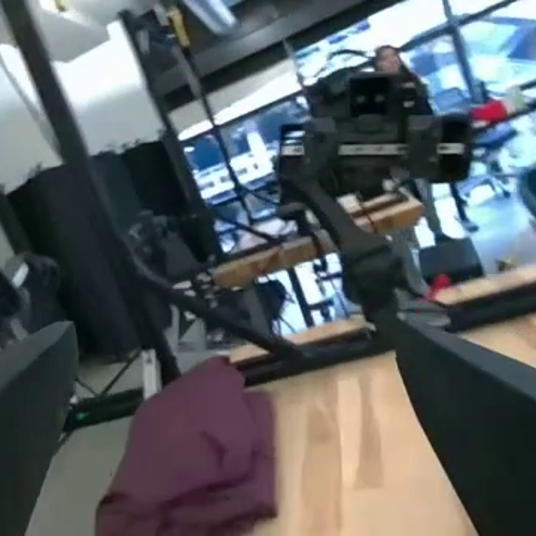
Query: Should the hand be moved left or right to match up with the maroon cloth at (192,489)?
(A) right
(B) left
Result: (B) left
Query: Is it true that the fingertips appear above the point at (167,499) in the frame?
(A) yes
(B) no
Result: (A) yes
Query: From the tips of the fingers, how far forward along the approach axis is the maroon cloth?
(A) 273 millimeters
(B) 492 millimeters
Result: (A) 273 millimeters
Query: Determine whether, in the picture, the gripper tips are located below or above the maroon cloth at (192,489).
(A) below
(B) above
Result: (B) above
